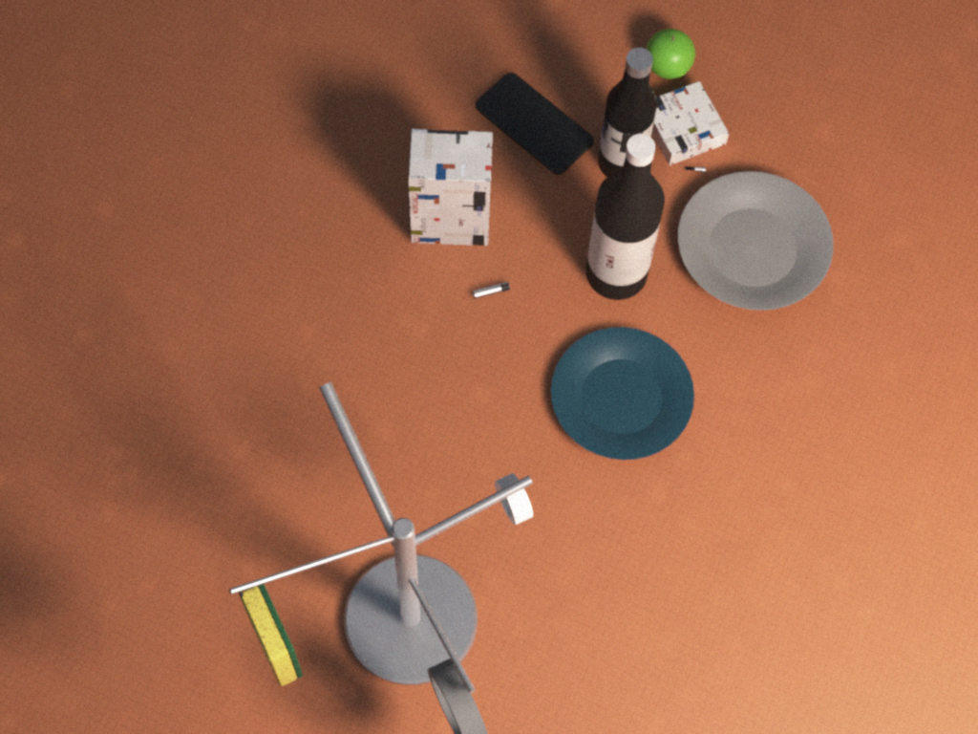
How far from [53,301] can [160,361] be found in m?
0.15

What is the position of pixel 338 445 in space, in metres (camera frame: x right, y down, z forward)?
(-0.175, 0.092, 2.022)

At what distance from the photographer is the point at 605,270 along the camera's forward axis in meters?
2.04

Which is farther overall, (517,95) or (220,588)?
(517,95)

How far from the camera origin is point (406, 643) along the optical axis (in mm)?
1917

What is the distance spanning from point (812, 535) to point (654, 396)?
0.800ft

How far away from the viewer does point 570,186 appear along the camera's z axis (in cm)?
216.3

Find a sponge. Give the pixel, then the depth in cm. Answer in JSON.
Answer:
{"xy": [271, 635], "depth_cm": 156.2}

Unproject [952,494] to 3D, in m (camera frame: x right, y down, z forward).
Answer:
(0.538, 0.148, 2.013)

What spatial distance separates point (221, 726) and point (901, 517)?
805 mm

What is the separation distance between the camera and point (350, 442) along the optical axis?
172.0 centimetres

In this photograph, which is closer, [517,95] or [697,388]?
[697,388]

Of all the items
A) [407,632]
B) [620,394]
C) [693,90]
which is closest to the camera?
[407,632]

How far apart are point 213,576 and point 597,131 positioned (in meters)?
0.74

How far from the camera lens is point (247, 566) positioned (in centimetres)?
196.3

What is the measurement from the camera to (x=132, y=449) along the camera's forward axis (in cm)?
201.6

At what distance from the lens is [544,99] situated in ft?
7.22

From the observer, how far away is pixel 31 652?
75.59 inches
